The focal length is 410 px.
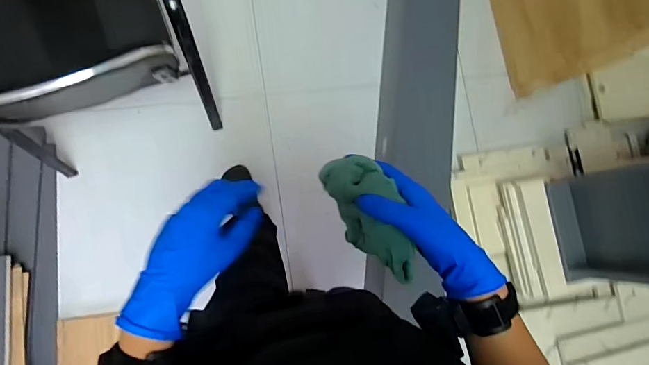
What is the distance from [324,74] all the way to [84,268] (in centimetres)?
106.4

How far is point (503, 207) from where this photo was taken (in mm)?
1443

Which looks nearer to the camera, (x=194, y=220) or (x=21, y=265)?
(x=194, y=220)

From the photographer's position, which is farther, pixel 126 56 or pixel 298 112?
pixel 298 112

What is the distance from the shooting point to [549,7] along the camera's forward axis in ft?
4.777

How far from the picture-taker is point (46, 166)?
1.264m

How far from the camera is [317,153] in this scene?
153.0cm

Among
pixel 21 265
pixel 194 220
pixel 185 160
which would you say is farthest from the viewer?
pixel 185 160

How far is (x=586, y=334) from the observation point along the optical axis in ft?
4.555

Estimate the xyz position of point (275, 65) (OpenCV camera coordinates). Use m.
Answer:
(-0.182, -0.434, 1.516)

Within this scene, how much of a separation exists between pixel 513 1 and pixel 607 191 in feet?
2.724

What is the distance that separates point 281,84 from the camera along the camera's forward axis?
1.518 metres

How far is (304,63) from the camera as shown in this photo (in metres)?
1.546

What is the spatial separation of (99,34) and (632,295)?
186.5 centimetres

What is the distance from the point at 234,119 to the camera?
1.464 meters

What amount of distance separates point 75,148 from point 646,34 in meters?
1.848

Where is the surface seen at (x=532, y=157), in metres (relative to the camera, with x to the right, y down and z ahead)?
(0.823, -0.098, 1.616)

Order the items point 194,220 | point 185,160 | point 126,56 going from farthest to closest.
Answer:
point 185,160 → point 126,56 → point 194,220

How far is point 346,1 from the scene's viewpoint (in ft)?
5.238

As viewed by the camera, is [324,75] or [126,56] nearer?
[126,56]

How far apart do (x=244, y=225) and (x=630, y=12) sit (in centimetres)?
143.0

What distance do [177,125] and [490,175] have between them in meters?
1.130

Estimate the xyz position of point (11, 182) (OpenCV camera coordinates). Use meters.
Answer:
(-0.943, 0.001, 1.231)
